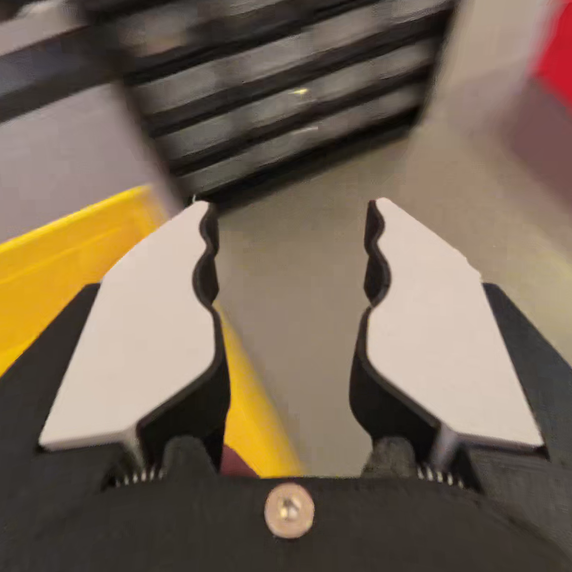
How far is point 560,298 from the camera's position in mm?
328

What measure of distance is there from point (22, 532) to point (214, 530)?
25mm

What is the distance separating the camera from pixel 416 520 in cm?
5.2

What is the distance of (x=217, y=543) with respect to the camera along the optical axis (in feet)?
0.167

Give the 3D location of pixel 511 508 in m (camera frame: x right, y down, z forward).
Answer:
(0.030, 0.028, 0.056)

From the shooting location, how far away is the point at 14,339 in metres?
0.318

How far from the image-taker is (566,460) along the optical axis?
61 mm

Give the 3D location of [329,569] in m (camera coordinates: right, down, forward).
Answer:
(0.005, 0.031, 0.049)

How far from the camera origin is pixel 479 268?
13.41 inches

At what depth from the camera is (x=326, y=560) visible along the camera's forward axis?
0.049m

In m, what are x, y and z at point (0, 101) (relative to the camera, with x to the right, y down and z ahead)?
(-0.326, -0.216, 0.433)

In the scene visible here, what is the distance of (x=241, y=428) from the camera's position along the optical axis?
10.65 inches

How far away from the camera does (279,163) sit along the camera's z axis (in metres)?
0.343
